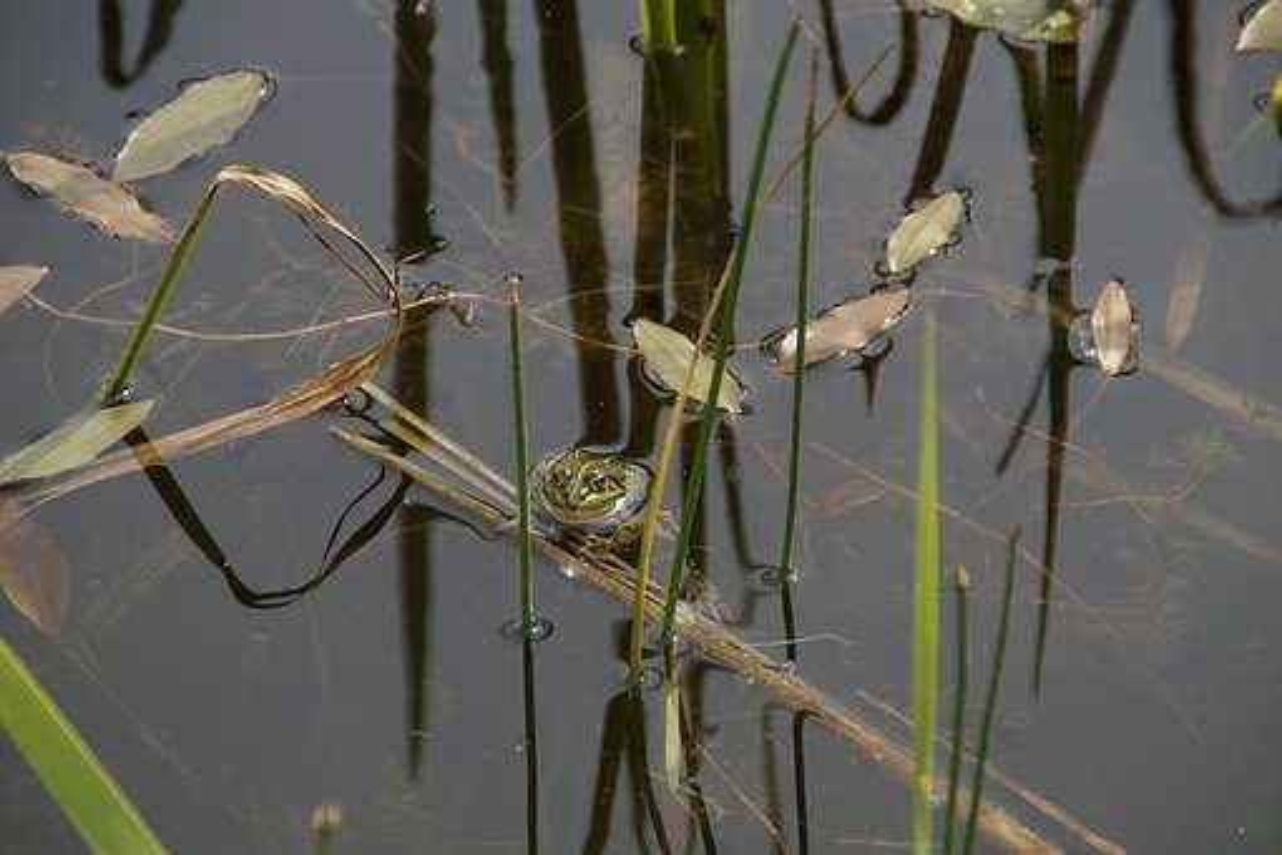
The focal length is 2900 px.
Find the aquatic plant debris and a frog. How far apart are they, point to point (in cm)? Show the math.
Aquatic plant debris: pixel (192, 124), depth ≈ 110.8 cm
Frog: pixel (591, 496), depth ≈ 99.8 cm
Difference in the image plane ≈ 20.8 cm
Depth difference = 110.8 - 99.8 = 11.0 cm
Total distance = sqrt(difference in the image plane^2 + depth difference^2) = sqrt(20.8^2 + 11.0^2) = 23.5 cm
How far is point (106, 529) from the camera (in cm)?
100.5
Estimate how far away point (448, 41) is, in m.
1.16
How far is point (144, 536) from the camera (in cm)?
100.3
